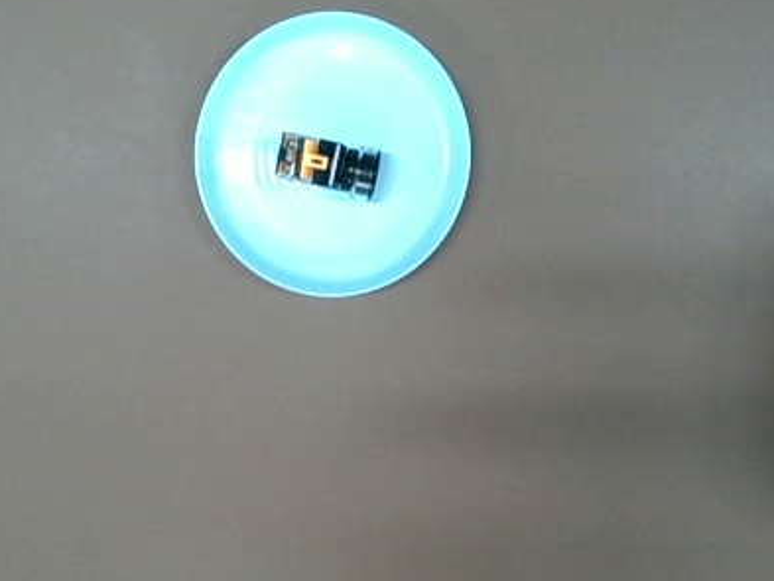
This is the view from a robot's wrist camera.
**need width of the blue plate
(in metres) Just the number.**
0.186

